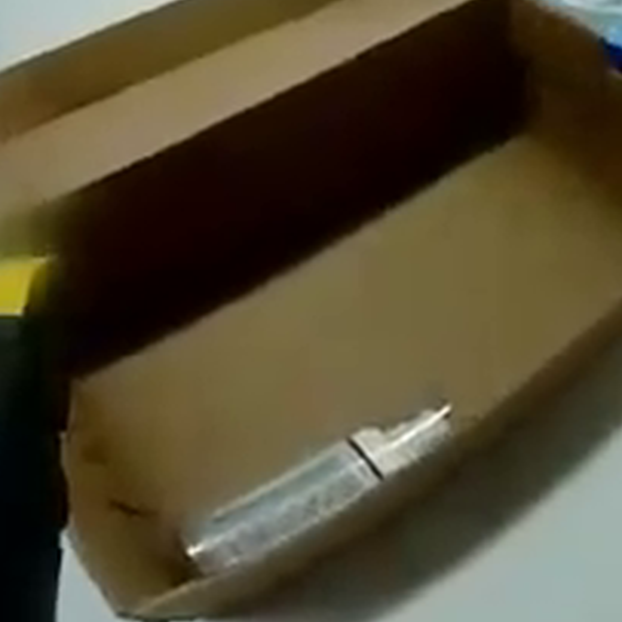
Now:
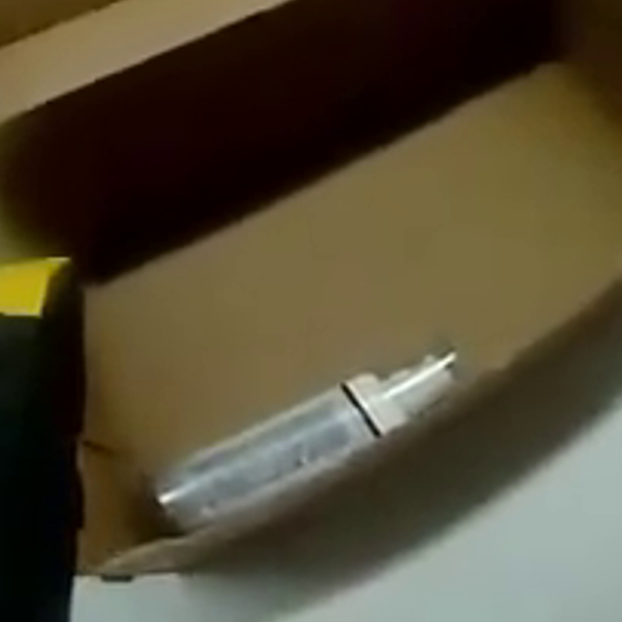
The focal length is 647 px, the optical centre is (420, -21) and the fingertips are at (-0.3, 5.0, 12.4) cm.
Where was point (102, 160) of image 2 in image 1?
[113, 247]
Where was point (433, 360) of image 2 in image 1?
[430, 412]
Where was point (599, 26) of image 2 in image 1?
[561, 97]
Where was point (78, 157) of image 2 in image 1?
[88, 245]
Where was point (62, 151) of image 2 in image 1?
[73, 241]
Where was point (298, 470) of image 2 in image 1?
[313, 517]
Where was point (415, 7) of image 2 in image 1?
[391, 91]
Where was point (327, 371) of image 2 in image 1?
[334, 428]
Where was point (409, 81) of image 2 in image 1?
[389, 159]
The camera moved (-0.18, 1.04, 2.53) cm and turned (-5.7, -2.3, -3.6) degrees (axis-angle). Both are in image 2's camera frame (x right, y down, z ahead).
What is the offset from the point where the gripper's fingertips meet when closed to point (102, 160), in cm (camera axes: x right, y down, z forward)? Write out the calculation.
In image 1: (113, 247)
Lens distortion: too large to triangulate
Depth ≈ 22.6 cm
Right of the camera ≈ -12.5 cm
Down from the camera ≈ 7.1 cm
Offset = (right, down, depth) - fingertips = (-12.5, 7.1, 22.6) - (-0.3, 5.0, 12.4) = (-12.2, 2.1, 10.2) cm
Between the fingers? no
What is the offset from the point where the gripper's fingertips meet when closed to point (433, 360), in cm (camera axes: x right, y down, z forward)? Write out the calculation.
In image 1: (430, 412)
Lens distortion: too large to triangulate
Depth ≈ 20.5 cm
Right of the camera ≈ 0.5 cm
Down from the camera ≈ 13.7 cm
Offset = (right, down, depth) - fingertips = (0.5, 13.7, 20.5) - (-0.3, 5.0, 12.4) = (0.8, 8.7, 8.1) cm
Between the fingers? no
